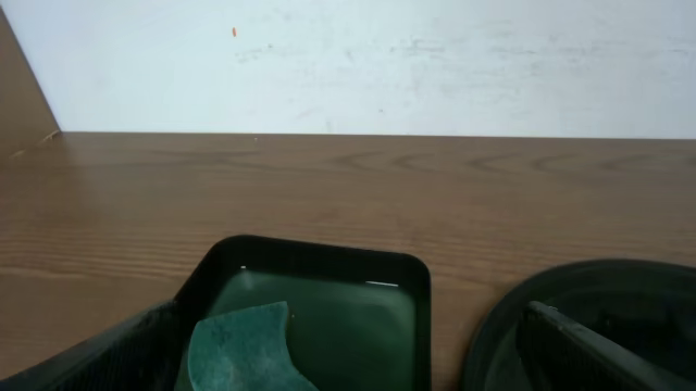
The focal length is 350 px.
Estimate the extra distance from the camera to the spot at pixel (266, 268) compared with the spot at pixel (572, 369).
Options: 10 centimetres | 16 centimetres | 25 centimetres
25 centimetres

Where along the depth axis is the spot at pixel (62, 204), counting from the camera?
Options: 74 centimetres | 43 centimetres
43 centimetres

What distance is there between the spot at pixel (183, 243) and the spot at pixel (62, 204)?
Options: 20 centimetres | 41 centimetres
20 centimetres

